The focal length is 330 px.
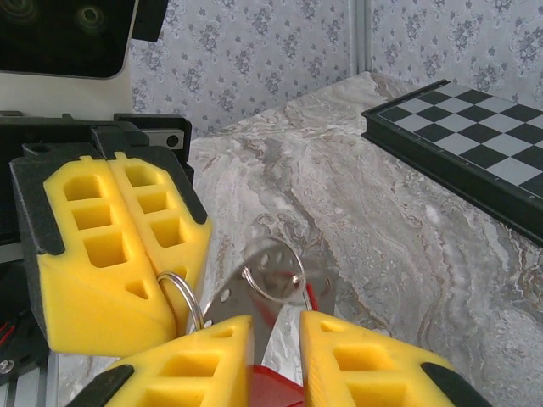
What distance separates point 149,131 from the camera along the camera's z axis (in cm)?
15.0

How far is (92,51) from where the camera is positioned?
0.368ft

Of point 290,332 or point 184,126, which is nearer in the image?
point 184,126

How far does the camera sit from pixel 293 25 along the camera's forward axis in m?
0.709

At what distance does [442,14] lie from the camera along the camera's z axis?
596 mm

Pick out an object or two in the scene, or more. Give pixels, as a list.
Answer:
- key (255, 297)

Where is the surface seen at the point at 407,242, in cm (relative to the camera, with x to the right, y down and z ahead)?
(15.5, 4.5, 37.9)

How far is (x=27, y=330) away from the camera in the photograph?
1.191ft

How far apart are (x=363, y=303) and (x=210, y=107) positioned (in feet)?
1.780

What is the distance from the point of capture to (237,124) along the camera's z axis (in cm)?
69.5

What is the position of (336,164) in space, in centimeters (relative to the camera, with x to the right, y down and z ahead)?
(10.0, -6.3, 52.1)

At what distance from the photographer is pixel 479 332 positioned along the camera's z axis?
289mm

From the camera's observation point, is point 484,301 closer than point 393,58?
Yes

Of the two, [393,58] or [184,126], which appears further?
[393,58]

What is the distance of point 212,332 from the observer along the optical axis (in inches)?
3.11

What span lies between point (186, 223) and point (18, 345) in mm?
375

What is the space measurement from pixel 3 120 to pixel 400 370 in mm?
136

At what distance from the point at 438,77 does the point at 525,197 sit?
15.99 inches
